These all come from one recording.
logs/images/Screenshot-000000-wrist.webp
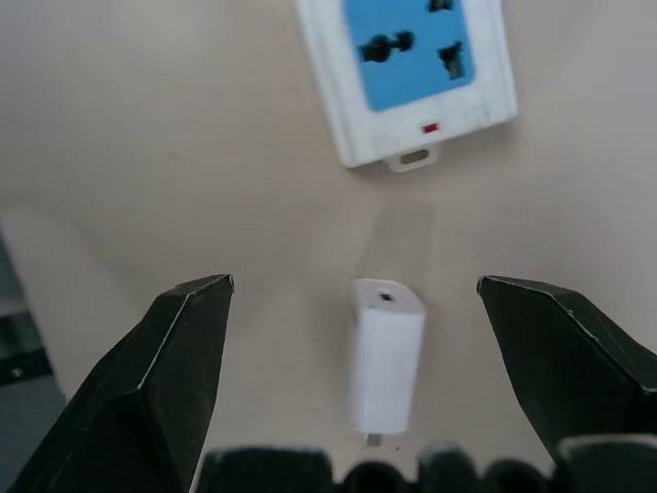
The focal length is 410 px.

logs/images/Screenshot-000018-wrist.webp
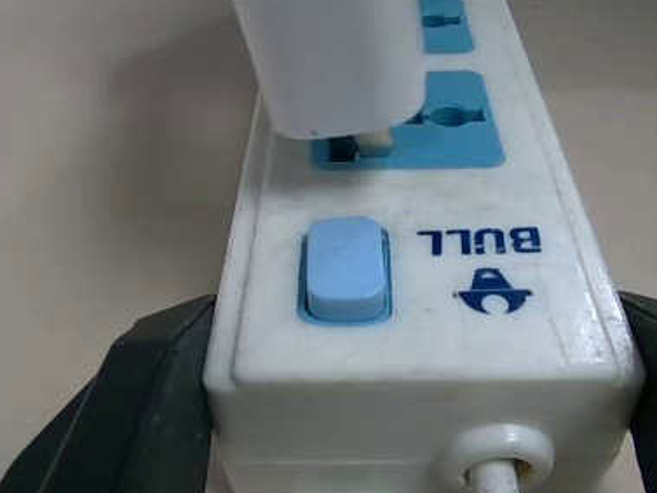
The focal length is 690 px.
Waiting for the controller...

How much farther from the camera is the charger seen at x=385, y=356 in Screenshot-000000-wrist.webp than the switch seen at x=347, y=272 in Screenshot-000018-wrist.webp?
2.1 in

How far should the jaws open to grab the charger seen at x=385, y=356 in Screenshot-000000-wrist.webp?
0.9 in

